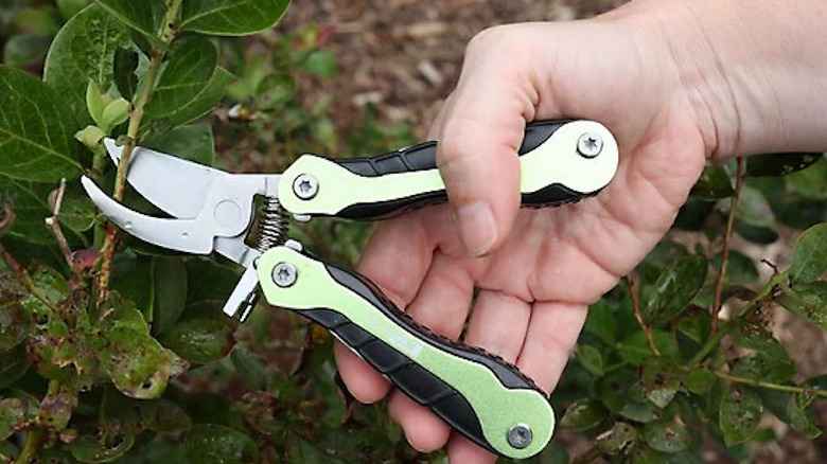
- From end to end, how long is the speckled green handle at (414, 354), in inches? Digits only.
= 4.0
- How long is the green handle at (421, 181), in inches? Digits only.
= 4.0
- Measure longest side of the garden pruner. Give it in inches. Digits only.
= 6.1
